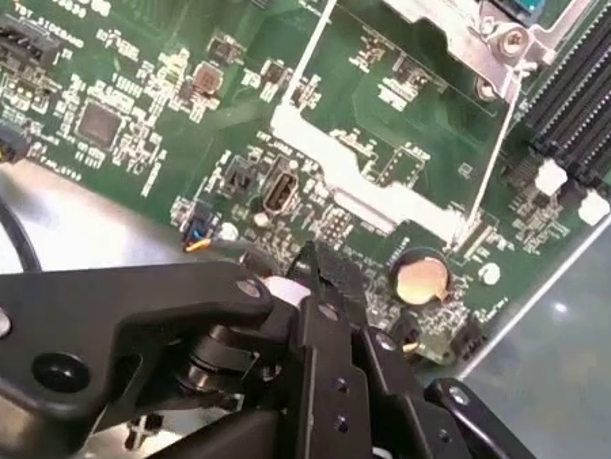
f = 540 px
* **width (the chip at (98, 124)):** 1.1 cm
* **the chip at (98, 124) depth value:** 16.7 cm
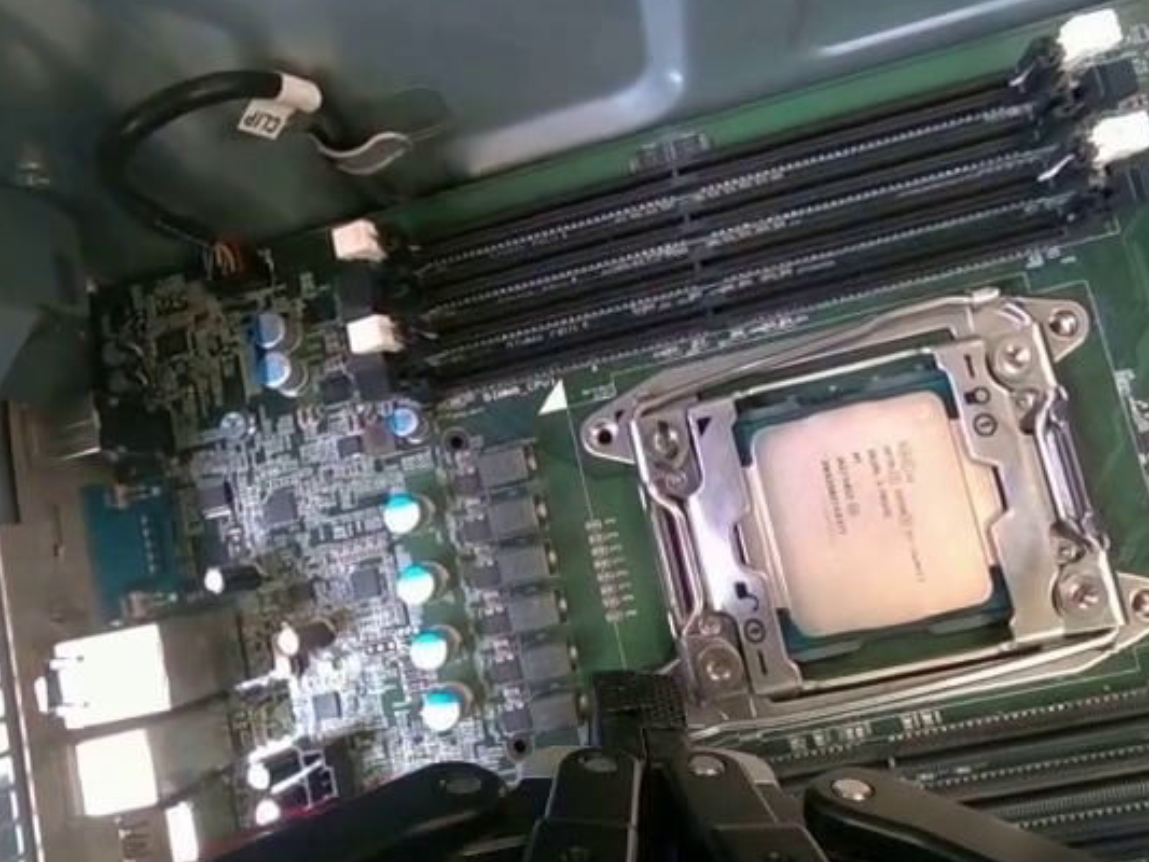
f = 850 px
* **the chip at (871, 501) depth value:** 16.3 cm
